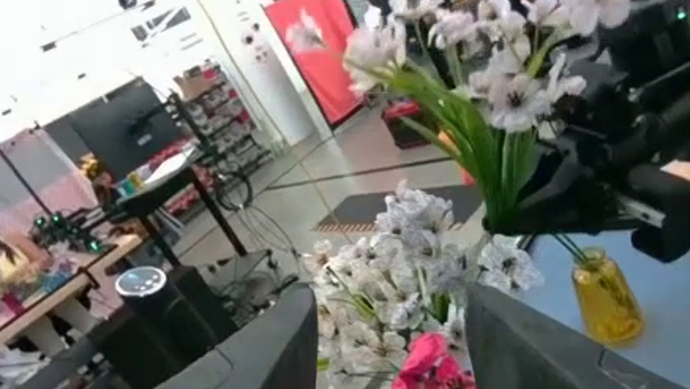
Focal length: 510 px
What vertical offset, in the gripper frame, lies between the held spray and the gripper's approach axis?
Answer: up 0.052 meters
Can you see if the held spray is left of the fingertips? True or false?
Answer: false
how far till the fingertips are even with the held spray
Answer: 0.236 meters
